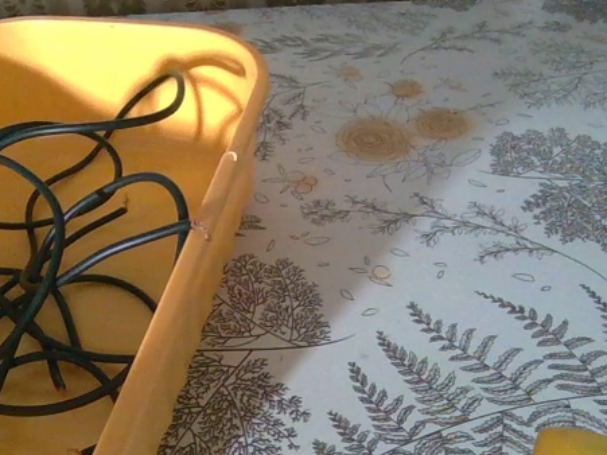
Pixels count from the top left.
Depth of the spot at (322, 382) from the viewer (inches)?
7.4 in.
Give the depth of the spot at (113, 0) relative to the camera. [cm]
40.7 cm.
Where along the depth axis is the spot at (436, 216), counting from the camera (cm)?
25.0 cm.
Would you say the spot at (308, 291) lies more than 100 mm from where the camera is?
Yes.
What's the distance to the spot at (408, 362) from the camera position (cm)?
19.5 cm.
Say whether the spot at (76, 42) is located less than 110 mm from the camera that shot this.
No.
